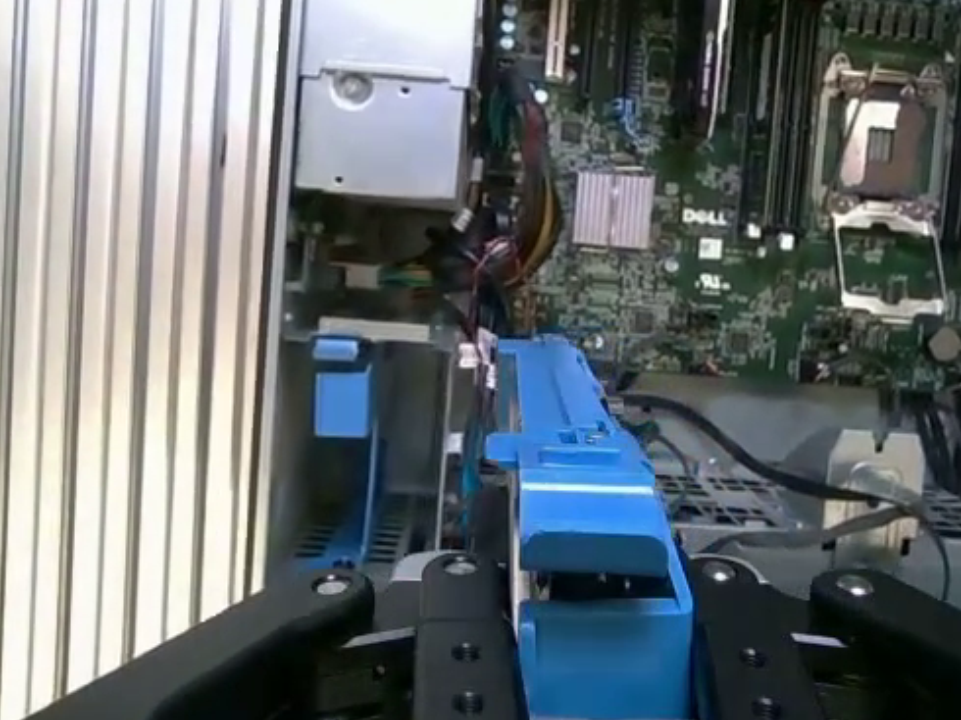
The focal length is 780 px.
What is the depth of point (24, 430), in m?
0.477
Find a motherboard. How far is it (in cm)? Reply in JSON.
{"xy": [783, 83], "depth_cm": 45.4}
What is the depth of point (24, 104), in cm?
47.2
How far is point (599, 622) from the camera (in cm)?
9.9
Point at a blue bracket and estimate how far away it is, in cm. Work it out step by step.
Location: (601, 662)
Opposite edges: (519, 542), (666, 518)
Size in pixels = √((666 - 519)² + (542 - 518)²) = 149 px
Real size ≈ 2.0 cm
Depth = focal length · real size / size in pixels = 780 · 2.0 / 149 = 10.5 cm
